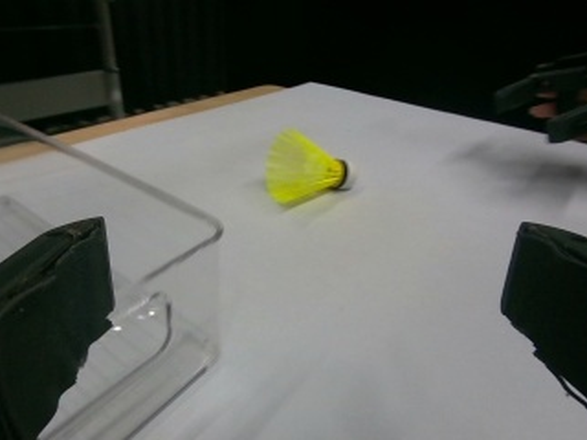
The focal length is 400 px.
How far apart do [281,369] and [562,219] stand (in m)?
0.307

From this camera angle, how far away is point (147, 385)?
0.167 meters

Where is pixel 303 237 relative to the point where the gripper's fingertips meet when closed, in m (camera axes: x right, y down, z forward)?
(0.004, 0.006, 0.193)

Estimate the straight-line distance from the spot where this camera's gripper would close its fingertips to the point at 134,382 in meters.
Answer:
0.097

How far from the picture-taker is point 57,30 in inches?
54.06

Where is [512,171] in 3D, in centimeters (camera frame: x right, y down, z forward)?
(24.2, -5.4, 45.5)

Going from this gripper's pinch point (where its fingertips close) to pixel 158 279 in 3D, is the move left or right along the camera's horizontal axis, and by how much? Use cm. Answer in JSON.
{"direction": "left", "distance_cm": 5.1}

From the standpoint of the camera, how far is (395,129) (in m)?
0.547

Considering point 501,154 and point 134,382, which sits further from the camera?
point 501,154

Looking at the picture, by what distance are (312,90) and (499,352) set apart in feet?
1.827

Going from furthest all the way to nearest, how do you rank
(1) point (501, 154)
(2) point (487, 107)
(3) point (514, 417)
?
1. (2) point (487, 107)
2. (1) point (501, 154)
3. (3) point (514, 417)

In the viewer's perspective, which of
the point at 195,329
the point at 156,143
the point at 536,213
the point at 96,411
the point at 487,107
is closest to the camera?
the point at 96,411

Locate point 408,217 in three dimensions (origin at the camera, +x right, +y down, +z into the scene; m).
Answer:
(0.098, -0.002, 0.349)

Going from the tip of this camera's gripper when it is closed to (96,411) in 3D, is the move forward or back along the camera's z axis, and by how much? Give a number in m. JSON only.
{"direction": "forward", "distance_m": 0.026}

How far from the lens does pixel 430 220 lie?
34.7 cm

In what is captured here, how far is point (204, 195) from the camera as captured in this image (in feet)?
1.148

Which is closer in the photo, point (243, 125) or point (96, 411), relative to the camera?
point (96, 411)

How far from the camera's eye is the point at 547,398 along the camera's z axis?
207 millimetres

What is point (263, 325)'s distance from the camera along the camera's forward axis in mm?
227

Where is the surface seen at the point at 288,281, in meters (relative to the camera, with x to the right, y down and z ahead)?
(-0.004, 0.040, 0.262)

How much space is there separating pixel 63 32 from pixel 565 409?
5.638ft

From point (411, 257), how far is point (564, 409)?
125 millimetres

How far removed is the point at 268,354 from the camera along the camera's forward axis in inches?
8.27

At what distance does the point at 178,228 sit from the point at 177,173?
0.667ft

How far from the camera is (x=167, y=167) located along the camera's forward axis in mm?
388

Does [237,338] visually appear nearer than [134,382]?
No

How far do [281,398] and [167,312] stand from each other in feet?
0.249
